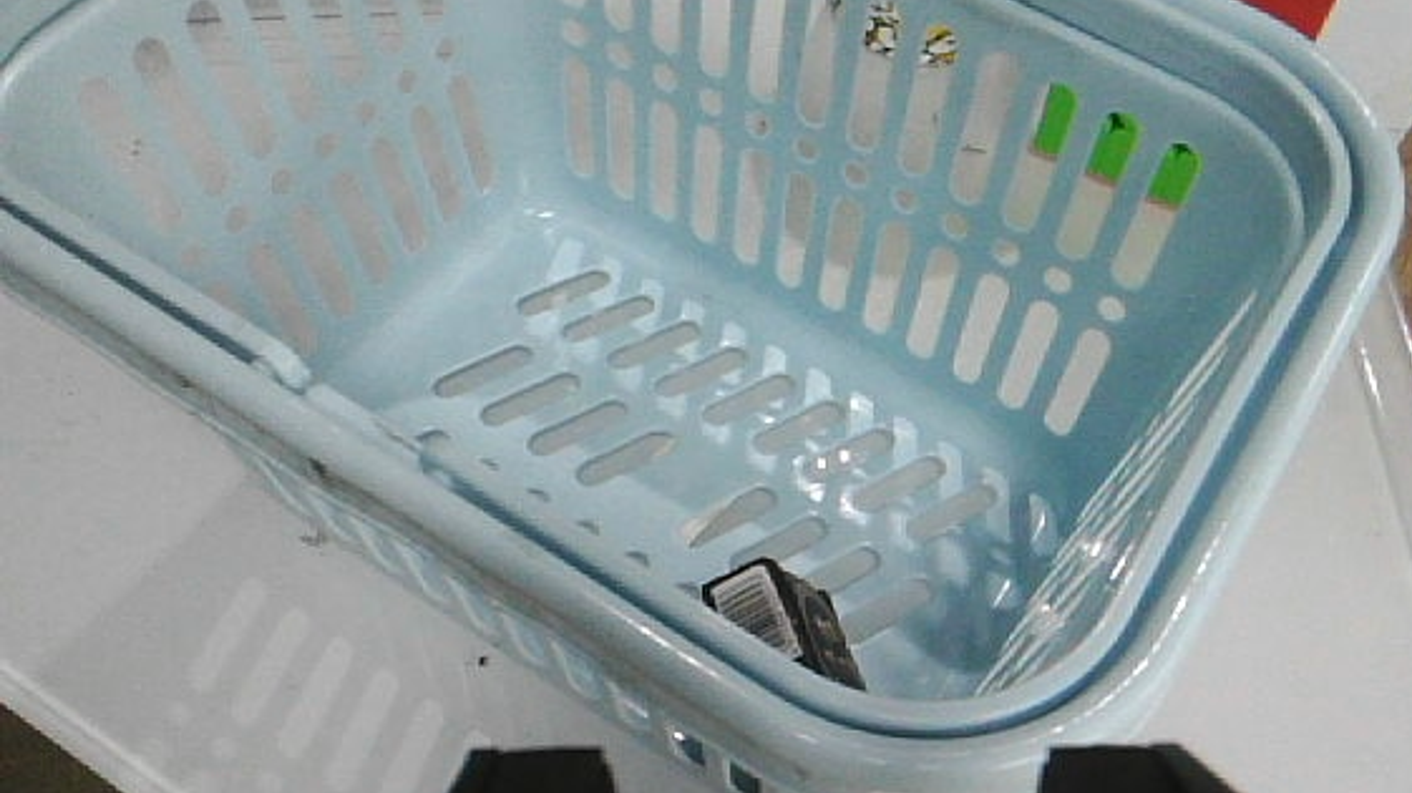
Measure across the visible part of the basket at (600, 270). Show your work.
Physical size ≈ 23.9 cm
Opposite edges: (159, 383), (1320, 383)
Apparent size = 1320 - 159 = 1161 px
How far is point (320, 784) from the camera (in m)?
0.392
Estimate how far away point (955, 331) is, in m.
0.436
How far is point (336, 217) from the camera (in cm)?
42.0
